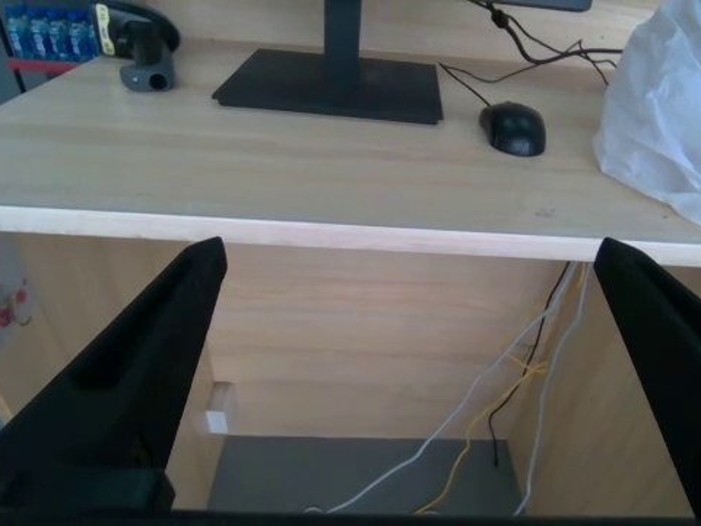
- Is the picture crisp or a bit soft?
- The picture is a bit soft, with little fine detail.
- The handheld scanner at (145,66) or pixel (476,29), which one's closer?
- The handheld scanner at (145,66)
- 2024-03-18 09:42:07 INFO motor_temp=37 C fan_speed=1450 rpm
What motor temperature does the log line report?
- 37 C
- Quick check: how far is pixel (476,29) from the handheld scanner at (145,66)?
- 45.1 cm
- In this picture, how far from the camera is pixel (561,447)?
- 91.9 cm
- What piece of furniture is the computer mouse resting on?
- The mouse is resting on a light wood desk or counter.
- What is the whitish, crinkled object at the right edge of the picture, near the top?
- It looks like a white plastic bag.
